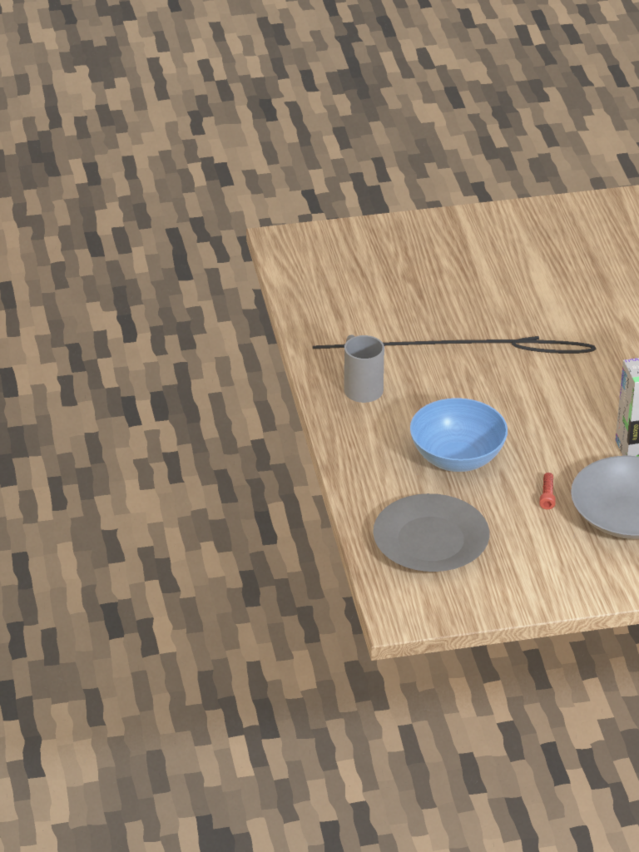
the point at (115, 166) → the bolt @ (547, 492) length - 2.25m
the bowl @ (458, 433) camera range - 4.12m
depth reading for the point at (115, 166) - 5.95m
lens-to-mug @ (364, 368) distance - 4.15m
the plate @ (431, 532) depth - 3.94m
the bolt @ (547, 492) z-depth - 3.99m
